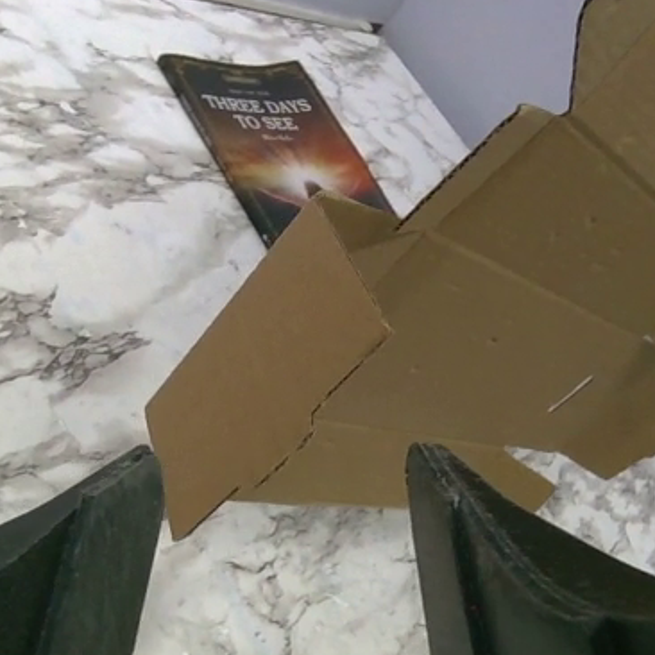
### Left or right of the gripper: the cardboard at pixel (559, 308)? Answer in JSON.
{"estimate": "right"}

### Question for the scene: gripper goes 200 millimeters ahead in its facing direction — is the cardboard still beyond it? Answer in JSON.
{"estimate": false}

